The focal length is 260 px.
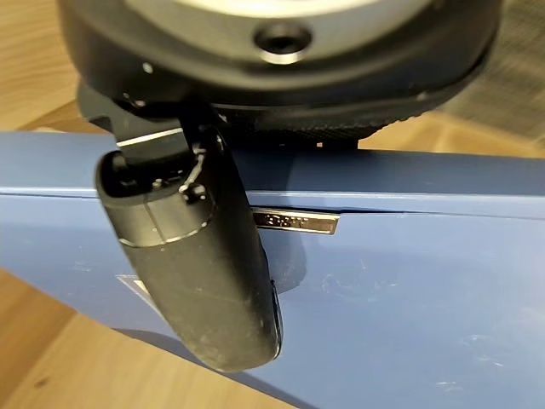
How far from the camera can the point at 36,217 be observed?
109mm

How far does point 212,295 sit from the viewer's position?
0.240 ft

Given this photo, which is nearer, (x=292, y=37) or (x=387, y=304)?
(x=292, y=37)

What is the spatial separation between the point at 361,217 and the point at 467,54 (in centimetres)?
4.2

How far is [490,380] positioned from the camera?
152mm

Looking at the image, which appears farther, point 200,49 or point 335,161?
point 335,161

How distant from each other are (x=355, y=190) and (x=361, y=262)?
1.21 inches

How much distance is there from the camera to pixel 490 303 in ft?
0.32

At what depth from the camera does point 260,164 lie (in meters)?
0.09

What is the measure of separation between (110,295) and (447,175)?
0.19m

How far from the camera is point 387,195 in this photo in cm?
6.8

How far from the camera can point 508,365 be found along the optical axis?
0.13 m

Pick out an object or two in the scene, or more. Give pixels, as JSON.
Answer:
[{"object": "blue cover", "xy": [409, 282]}]

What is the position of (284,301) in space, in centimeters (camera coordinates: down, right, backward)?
(4.0, 0.6, -11.8)

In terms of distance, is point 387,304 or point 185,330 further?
point 387,304

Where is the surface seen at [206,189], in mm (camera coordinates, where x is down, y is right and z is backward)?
(-5, -15, -58)

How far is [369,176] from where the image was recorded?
0.244 feet

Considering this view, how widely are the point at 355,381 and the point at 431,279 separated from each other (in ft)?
0.45
